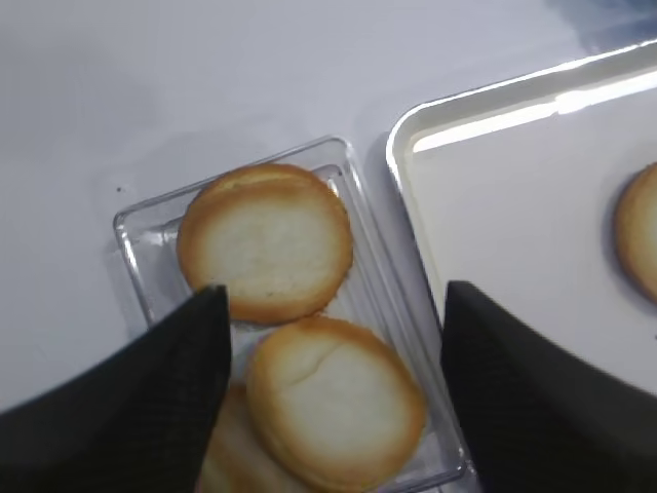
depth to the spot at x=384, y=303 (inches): 12
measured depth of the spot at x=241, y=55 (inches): 13
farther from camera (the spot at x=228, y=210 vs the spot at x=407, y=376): spot at x=407, y=376
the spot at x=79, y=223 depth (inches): 13
